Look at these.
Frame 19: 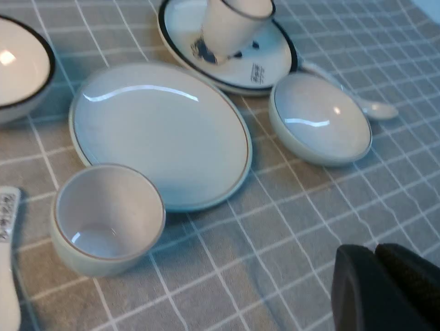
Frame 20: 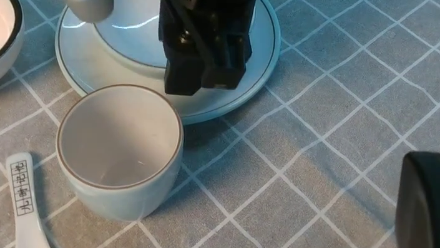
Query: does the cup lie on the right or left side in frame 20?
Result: left
